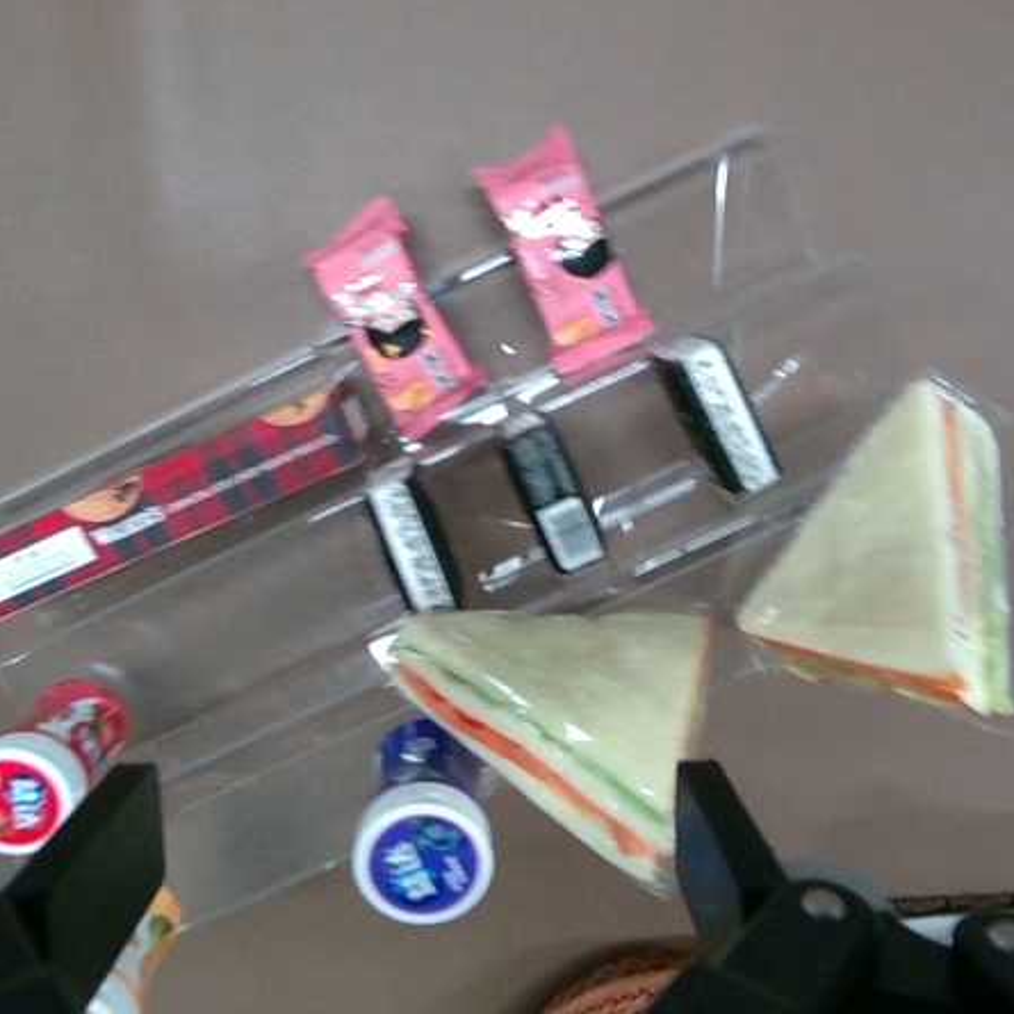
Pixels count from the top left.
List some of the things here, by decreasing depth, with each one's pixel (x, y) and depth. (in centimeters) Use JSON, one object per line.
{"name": "pink snack packet", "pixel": [368, 276], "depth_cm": 47.1}
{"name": "pink snack packet", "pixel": [545, 201], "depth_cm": 46.6}
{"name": "blue-capped small bottle", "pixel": [422, 851], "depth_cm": 35.1}

